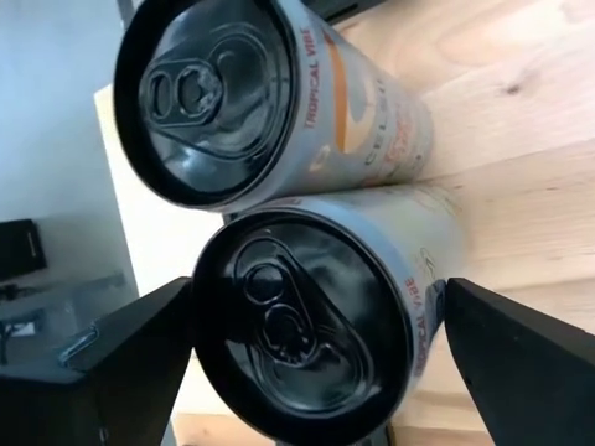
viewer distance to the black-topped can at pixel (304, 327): 3 in
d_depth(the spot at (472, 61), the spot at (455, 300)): 4 in
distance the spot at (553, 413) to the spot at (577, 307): 6 in
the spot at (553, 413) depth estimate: 3 in
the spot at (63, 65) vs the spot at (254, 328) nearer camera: the spot at (254, 328)
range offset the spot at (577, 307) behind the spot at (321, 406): 4 in
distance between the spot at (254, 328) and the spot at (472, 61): 7 in
